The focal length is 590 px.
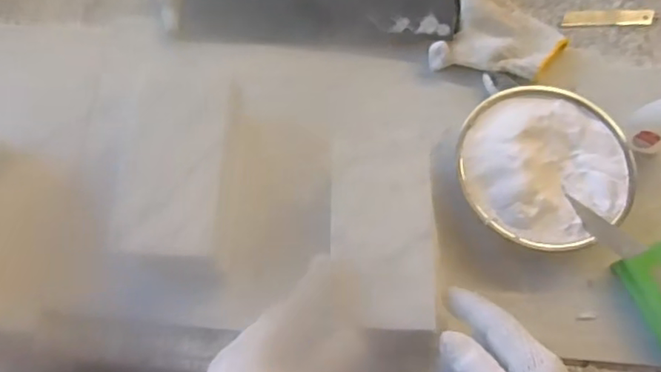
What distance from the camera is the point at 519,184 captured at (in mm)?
502

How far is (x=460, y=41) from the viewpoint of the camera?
0.57 m

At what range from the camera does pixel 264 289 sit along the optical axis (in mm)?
510

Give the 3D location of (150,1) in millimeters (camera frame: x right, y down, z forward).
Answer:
(-188, -194, 614)

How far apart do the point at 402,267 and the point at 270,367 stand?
0.12 m

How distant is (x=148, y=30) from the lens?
593 mm

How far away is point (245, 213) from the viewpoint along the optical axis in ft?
1.68

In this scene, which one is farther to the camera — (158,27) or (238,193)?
(158,27)

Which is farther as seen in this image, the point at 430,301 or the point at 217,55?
the point at 217,55

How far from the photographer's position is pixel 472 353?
40.0cm

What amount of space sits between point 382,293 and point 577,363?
7.94 inches

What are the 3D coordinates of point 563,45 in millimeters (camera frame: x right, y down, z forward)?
(229, -138, 577)

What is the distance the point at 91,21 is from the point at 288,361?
0.43 metres

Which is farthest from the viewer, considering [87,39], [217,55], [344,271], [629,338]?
[87,39]

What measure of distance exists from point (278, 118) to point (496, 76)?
0.21m

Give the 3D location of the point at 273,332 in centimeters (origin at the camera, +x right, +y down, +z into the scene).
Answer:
(-3.9, 9.9, 39.4)

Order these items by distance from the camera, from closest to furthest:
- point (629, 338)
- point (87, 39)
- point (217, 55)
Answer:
point (629, 338)
point (217, 55)
point (87, 39)

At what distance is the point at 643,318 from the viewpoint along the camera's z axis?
1.588 feet

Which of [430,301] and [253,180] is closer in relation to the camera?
[430,301]

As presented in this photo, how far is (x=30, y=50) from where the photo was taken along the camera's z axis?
1.964 ft

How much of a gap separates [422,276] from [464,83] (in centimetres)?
20.9

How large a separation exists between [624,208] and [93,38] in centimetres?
53.1

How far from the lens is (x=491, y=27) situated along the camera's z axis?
57.7 cm
